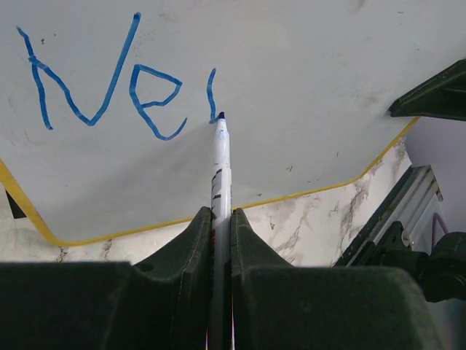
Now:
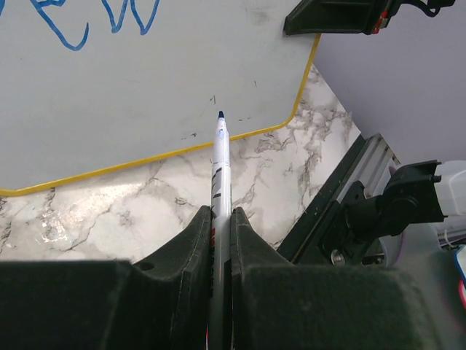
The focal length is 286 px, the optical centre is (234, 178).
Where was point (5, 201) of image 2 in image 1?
[66, 253]
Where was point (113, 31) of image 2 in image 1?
[210, 122]
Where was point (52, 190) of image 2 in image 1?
[109, 240]
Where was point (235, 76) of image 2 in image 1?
[320, 150]
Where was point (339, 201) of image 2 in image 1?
[376, 243]
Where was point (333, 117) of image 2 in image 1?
hidden
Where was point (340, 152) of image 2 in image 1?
[387, 187]
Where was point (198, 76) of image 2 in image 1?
[283, 152]
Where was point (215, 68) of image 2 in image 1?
[303, 145]
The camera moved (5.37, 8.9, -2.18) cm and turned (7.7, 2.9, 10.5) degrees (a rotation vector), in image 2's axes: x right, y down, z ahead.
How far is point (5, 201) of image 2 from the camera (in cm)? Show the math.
In image 1: (66, 253)
Lens distortion: small
Without the rotation = (66, 253) rotated by (-7.7, -2.9, -10.5) degrees = (58, 333)
Disparity in y = 333 - 201 = 132 px
Pixels from centre = 333 - 178 = 155 px
Depth = (focal length · move down - pixels from centre · move ahead) / disparity = (286 · 8.9 - 155 · (-2.18)) / 132 = (2545.4 - (-337.9)) / 132 = 2883.3 / 132 = 21.8 cm
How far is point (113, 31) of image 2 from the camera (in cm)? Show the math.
In image 1: (210, 122)
Lens distortion: small
Without the rotation = (210, 122) rotated by (-7.7, -2.9, -10.5) degrees = (190, 167)
Disparity in y = 167 - 31 = 136 px
Pixels from centre = 167 - 178 = -11 px
Depth = (focal length · move down - pixels from centre · move ahead) / disparity = (286 · 8.9 - (-11) · (-2.18)) / 136 = (2545.4 - 23.98) / 136 = 2521.42 / 136 = 18.5 cm
